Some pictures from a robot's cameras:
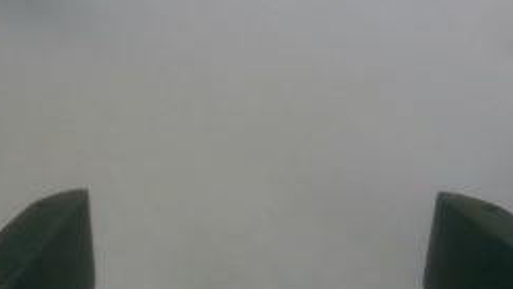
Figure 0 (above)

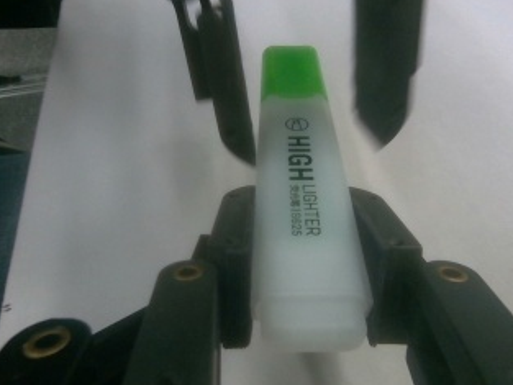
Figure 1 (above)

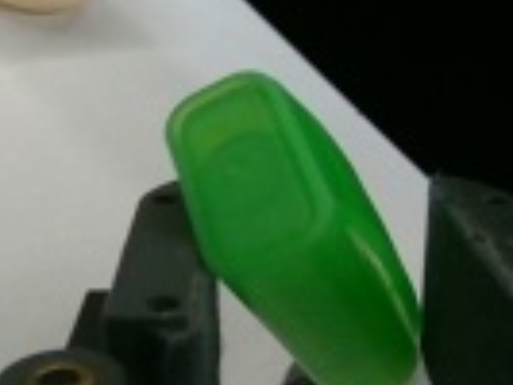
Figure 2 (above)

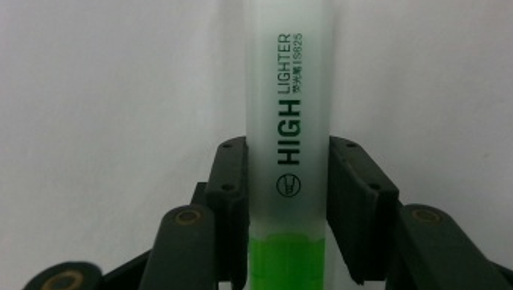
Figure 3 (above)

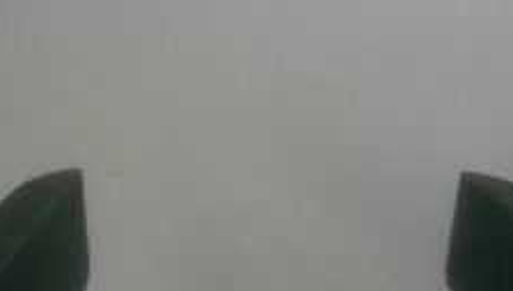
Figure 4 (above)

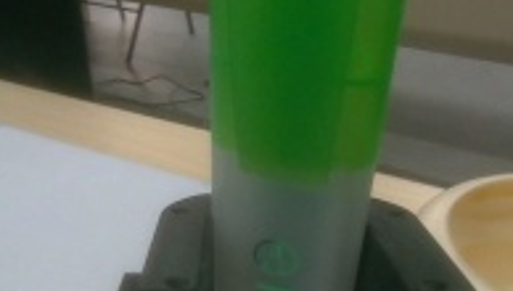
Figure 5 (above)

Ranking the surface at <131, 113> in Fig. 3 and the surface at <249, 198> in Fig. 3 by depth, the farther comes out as the surface at <131, 113> in Fig. 3.
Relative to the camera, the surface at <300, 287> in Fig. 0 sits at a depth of 0.154 meters.
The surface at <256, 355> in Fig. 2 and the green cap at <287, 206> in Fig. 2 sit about 0.199 meters from each other.
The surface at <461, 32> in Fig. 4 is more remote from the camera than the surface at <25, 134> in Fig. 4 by 0.039 meters.
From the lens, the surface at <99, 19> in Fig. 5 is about 2.789 meters away.
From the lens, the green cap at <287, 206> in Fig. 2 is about 0.094 meters away.
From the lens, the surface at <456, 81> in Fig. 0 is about 0.235 meters away.
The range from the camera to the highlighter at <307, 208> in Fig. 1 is 0.076 meters.
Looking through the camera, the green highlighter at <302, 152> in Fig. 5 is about 0.075 meters away.
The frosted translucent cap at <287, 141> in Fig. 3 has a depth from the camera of 0.083 meters.
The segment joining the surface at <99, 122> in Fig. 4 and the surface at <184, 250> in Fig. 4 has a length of 0.075 meters.
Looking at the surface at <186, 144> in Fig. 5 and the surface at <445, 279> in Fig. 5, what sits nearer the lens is the surface at <445, 279> in Fig. 5.
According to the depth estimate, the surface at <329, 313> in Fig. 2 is 0.099 meters from the camera.
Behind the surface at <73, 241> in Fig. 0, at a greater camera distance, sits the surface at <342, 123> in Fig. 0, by 0.133 meters.
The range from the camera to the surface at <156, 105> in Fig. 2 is 0.365 meters.
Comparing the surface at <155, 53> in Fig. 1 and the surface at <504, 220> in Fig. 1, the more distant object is the surface at <155, 53> in Fig. 1.
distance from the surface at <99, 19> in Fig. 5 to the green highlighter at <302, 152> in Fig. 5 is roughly 2.882 meters
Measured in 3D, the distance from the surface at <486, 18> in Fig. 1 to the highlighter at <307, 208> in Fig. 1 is 0.247 meters.
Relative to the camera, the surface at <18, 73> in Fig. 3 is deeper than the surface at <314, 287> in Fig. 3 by 0.034 meters.
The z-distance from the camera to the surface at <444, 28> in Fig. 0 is 0.269 meters.
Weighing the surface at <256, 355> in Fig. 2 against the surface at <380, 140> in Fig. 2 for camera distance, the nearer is the surface at <256, 355> in Fig. 2.
